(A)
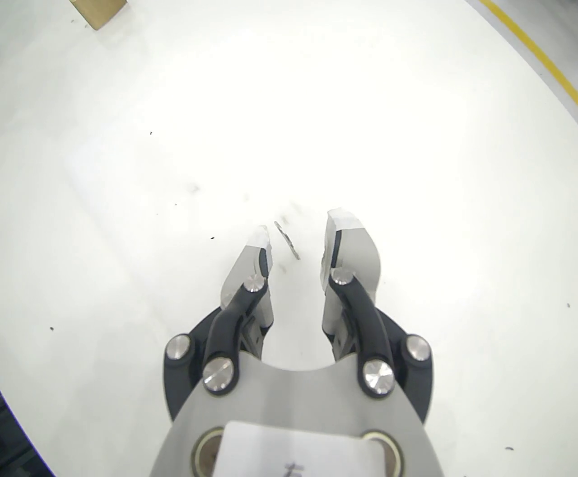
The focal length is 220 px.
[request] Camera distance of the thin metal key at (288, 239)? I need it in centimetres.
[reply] Roughly 16.2 centimeters from the viewpoint.
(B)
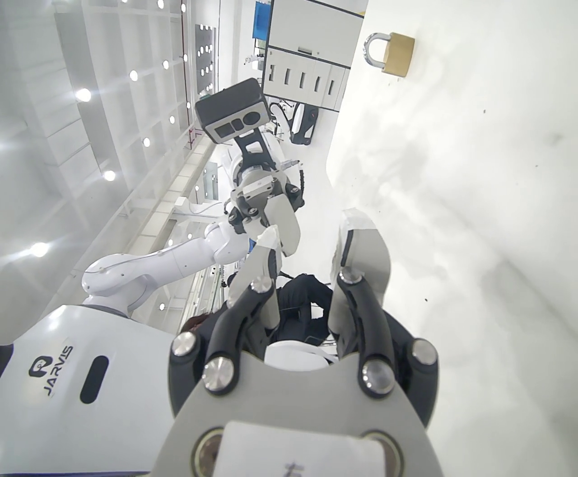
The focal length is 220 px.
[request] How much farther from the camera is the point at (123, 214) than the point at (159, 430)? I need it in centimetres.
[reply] About 408.4 centimeters.
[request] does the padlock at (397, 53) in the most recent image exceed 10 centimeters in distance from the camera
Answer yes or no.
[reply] Yes.
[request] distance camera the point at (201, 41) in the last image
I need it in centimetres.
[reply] Its depth is about 516.5 centimeters.
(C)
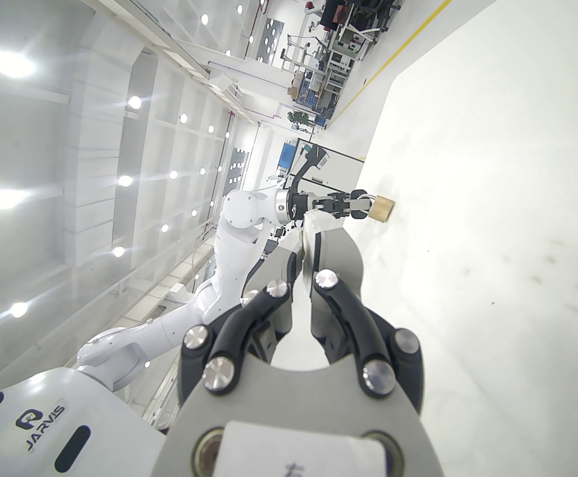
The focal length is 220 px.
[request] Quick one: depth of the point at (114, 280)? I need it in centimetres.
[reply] 412.7 centimeters, roughly.
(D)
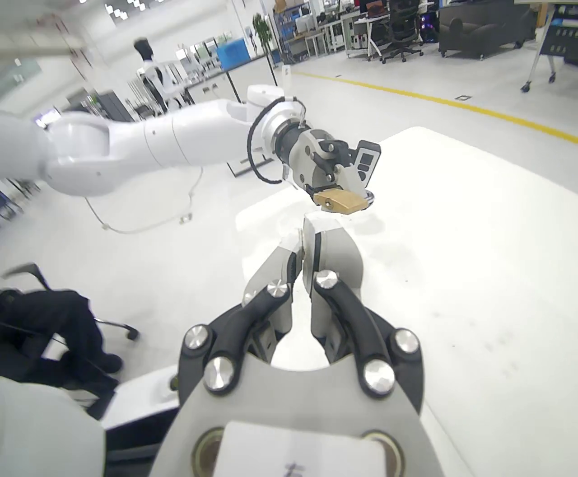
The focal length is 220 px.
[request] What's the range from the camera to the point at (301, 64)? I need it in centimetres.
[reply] Around 569.5 centimeters.
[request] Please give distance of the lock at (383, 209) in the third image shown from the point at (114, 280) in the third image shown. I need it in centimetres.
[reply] Close to 537.2 centimeters.
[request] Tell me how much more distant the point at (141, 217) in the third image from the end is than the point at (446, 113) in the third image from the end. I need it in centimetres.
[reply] Just about 475.4 centimeters.
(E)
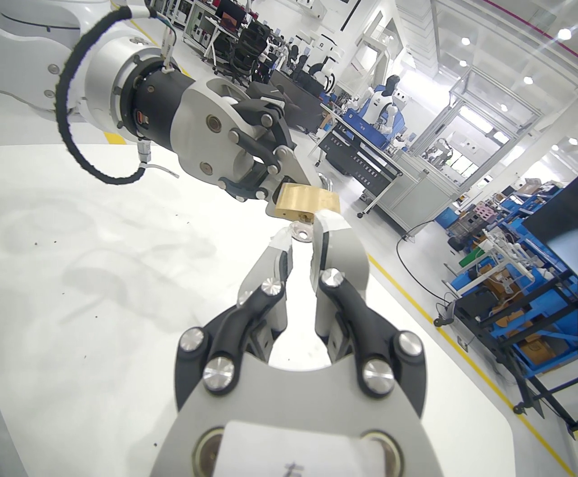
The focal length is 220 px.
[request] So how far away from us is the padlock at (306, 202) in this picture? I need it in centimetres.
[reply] Somewhere near 15.2 centimeters.
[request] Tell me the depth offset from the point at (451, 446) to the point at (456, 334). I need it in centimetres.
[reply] It's 161.0 centimeters deeper.
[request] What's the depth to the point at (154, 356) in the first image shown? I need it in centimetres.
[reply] I'd say 15.6 centimeters.
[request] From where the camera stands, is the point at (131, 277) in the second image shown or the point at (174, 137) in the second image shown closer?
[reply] The point at (131, 277) in the second image shown is nearer the lens.
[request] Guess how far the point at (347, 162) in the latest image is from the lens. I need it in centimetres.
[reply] It's 295.0 centimeters away.
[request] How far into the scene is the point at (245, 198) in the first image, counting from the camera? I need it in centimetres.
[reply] The depth is 16.6 centimeters.
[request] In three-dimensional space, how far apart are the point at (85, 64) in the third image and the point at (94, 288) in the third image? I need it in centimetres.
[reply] That's roughly 355.7 centimeters.
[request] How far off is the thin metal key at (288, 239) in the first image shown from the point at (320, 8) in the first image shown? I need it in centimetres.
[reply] That's roughly 22.2 centimeters.
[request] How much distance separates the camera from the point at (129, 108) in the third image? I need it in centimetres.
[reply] Approximately 342.0 centimeters.
